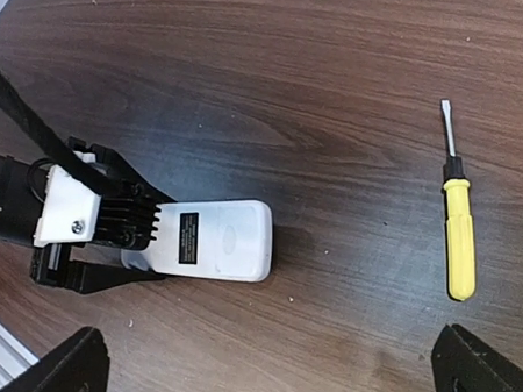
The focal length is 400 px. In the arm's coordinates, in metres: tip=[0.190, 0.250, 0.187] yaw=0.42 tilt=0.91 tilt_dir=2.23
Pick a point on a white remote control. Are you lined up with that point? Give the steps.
White remote control: at (206, 240)
Where the gripper would land if lowered vertically: (348, 334)
Gap right in the image ~ -0.090 m
Gap up in the image ~ 0.069 m
Image right, in the arm's axes = (cos(yaw), sin(yaw)) = (cos(0.42), sin(0.42)) = (0.913, 0.408)
Image up, in the arm's axes = (-sin(yaw), cos(yaw)) = (-0.408, 0.913)
Move = gap right * image right + gap up * image up = -0.090 * (0.913, 0.408) + 0.069 * (-0.408, 0.913) = (-0.110, 0.026) m
Goal = tip + move = (0.190, 0.250) + (-0.110, 0.026) = (0.080, 0.276) m
Distance to move = sqrt((-0.110)**2 + 0.026**2) = 0.113 m
Lined up (within 0.02 m)? 0.113 >= 0.02, so no
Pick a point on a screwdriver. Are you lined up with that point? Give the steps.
Screwdriver: at (459, 226)
Where the gripper would land if lowered vertically: (348, 334)
Gap right in the image ~ 0.083 m
Gap up in the image ~ 0.065 m
Image right, in the arm's axes = (cos(yaw), sin(yaw)) = (cos(0.42), sin(0.42)) = (0.913, 0.408)
Image up, in the arm's axes = (-sin(yaw), cos(yaw)) = (-0.408, 0.913)
Move = gap right * image right + gap up * image up = 0.083 * (0.913, 0.408) + 0.065 * (-0.408, 0.913) = (0.049, 0.093) m
Goal = tip + move = (0.190, 0.250) + (0.049, 0.093) = (0.239, 0.343) m
Distance to move = sqrt(0.049**2 + 0.093**2) = 0.105 m
Lined up (within 0.02 m)? 0.105 >= 0.02, so no
